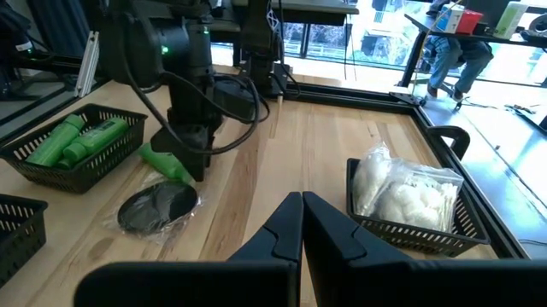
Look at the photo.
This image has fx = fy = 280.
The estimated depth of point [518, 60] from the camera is 122.2 in.
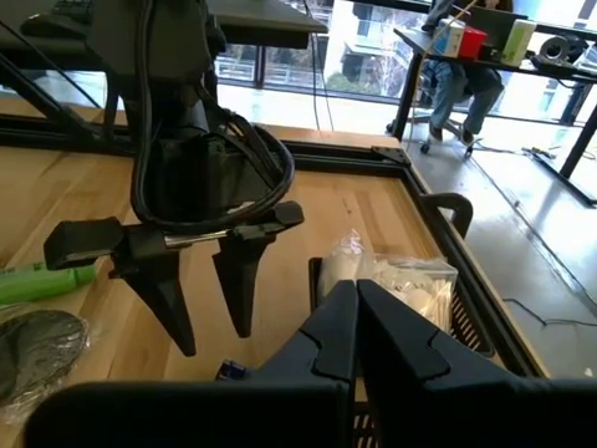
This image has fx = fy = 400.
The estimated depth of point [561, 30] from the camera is 124.1 in.
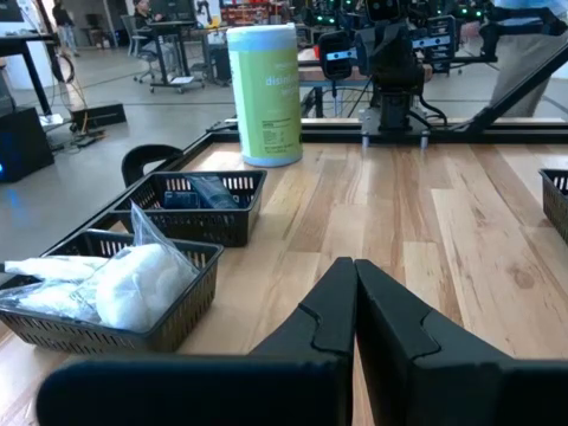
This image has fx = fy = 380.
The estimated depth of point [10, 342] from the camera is 13.3 in.
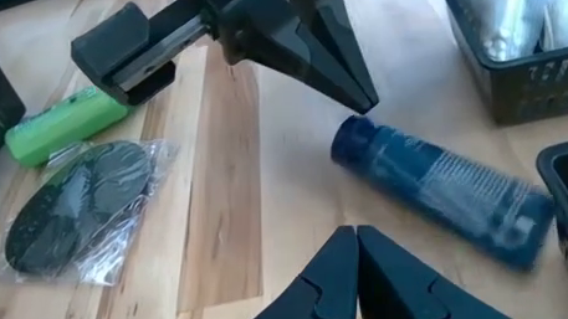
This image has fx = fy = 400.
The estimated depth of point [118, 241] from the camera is 9.3 in.
